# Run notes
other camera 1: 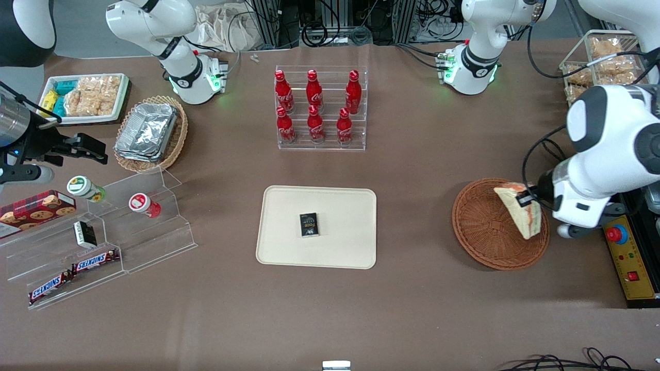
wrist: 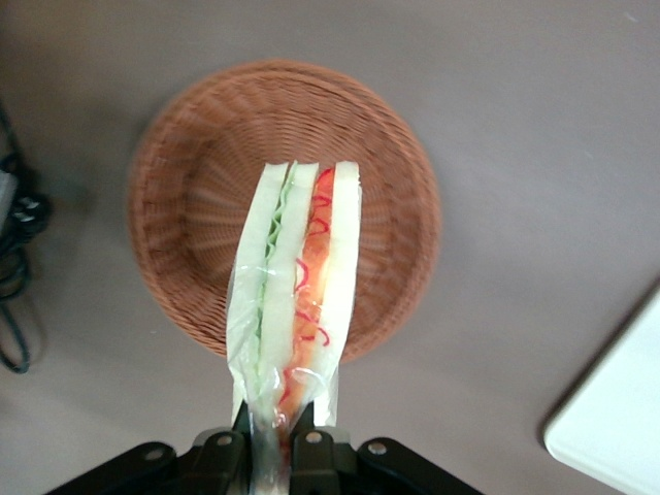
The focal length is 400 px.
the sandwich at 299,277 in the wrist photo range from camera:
13 cm
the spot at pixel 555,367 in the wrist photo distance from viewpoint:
46 cm
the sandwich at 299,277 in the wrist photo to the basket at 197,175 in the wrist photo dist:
31 cm
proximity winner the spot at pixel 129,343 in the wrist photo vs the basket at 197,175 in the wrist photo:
The basket at 197,175 in the wrist photo
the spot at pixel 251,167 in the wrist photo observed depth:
40 cm
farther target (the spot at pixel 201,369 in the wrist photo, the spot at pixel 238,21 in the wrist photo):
The spot at pixel 201,369 in the wrist photo
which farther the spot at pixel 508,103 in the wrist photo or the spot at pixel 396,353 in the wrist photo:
The spot at pixel 396,353 in the wrist photo
